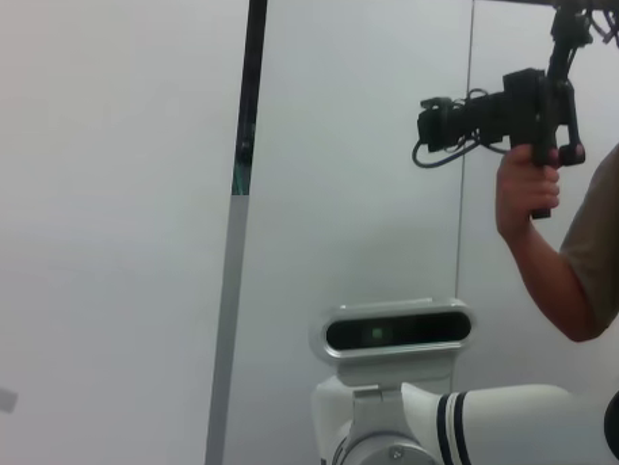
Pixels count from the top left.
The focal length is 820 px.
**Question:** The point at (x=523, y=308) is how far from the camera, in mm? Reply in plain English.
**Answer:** From the lens, the point at (x=523, y=308) is about 1443 mm away.

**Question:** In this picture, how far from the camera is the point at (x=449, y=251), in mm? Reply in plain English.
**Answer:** Looking through the camera, the point at (x=449, y=251) is about 1446 mm away.

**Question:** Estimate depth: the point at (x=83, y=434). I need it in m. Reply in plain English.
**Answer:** Measured from the camera, the point at (x=83, y=434) is 0.782 m away.

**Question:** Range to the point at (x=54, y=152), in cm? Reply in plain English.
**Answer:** The point at (x=54, y=152) has a depth from the camera of 81.6 cm.

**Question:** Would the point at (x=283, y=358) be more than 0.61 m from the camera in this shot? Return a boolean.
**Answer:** True

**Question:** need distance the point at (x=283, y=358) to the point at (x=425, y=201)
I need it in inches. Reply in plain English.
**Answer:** The vector from the point at (x=283, y=358) to the point at (x=425, y=201) has a length of 14.7 in.

